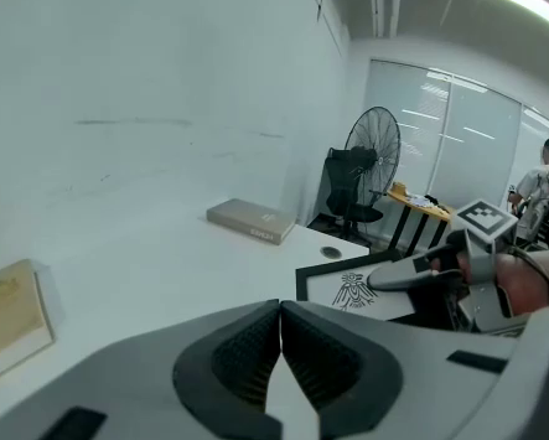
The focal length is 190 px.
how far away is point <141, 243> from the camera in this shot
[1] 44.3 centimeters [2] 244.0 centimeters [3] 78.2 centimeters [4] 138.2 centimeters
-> 1
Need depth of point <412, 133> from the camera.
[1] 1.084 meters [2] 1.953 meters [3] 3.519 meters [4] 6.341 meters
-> 2
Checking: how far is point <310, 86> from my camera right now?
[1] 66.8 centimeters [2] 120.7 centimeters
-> 2
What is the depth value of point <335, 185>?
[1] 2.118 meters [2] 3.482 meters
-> 1
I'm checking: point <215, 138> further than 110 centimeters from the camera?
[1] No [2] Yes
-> 1
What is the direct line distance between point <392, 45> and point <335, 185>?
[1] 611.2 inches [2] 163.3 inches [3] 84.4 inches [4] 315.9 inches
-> 3
